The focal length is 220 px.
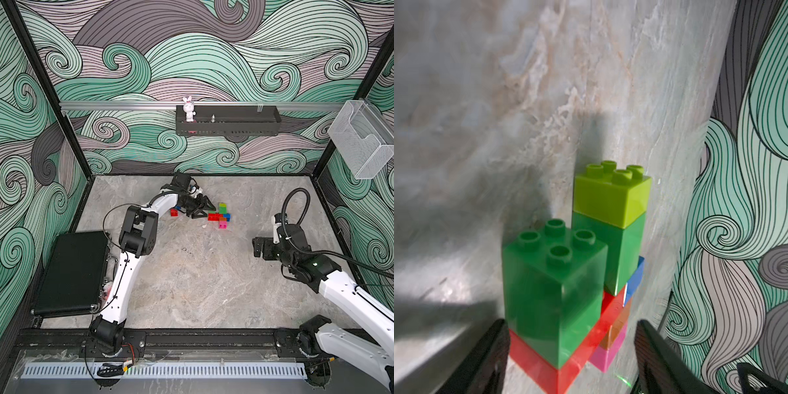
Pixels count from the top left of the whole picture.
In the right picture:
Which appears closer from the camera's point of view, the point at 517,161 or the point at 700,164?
the point at 517,161

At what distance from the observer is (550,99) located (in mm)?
92

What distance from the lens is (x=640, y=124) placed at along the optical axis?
18.2 centimetres

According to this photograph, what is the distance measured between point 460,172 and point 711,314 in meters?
0.838

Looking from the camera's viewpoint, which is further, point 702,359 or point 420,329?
point 702,359

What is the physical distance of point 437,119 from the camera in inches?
2.27

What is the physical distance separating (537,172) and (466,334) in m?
0.067

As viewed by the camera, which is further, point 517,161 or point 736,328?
point 736,328

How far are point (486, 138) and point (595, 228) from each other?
0.068m

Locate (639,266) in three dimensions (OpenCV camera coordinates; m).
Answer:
(0.032, 0.045, 0.155)

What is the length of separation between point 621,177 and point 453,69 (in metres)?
0.077

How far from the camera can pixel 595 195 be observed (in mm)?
114

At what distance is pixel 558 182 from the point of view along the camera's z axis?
109 mm

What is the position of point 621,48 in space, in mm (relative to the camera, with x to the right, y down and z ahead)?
(17, -80, 131)

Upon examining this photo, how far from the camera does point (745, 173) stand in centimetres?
56.1

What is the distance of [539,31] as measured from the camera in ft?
0.264

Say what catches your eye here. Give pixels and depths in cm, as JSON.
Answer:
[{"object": "red brick", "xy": [550, 370], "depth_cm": 8.6}, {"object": "dark green brick", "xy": [550, 289], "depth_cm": 7.6}]

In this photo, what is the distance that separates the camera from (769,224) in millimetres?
571
